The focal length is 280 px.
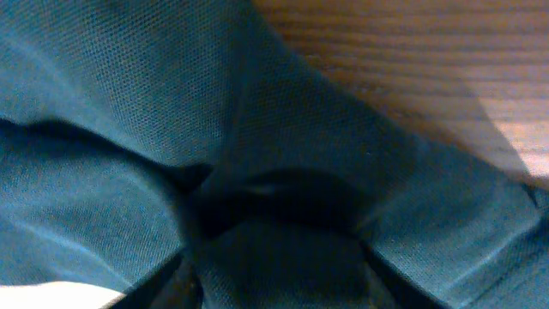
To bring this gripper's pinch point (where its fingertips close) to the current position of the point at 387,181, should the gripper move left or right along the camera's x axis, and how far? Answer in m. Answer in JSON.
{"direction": "right", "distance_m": 0.037}

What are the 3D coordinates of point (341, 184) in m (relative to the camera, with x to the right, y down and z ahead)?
(0.023, 0.010, 0.091)

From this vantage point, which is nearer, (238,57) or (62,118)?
(238,57)

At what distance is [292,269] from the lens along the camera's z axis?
7.3cm

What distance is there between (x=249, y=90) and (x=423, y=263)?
83mm

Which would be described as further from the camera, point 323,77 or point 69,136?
point 69,136

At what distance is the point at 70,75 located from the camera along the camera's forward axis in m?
0.084

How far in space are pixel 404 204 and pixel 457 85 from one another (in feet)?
0.135

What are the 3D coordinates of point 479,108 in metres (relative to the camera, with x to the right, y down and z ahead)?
(0.067, -0.014, 0.089)

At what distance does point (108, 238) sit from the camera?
0.369ft

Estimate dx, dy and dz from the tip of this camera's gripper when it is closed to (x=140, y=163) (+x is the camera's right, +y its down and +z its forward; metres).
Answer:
(-0.048, -0.031, 0.006)

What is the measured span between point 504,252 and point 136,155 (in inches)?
5.33

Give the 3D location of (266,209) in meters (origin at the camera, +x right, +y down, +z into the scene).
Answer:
(-0.002, 0.019, 0.097)

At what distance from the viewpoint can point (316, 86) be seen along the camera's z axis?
3.23 inches

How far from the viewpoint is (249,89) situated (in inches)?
3.27

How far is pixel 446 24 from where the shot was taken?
0.079 m

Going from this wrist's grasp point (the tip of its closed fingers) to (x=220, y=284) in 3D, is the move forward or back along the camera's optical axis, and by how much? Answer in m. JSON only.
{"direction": "back", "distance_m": 0.023}

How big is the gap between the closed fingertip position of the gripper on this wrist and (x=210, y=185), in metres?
0.032

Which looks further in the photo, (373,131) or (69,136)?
(69,136)

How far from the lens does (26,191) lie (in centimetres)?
10.7

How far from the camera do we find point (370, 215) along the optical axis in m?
0.092

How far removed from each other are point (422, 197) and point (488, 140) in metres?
0.031

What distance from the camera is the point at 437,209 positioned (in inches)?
3.60

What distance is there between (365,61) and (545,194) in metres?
0.080

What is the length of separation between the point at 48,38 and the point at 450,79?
120 millimetres
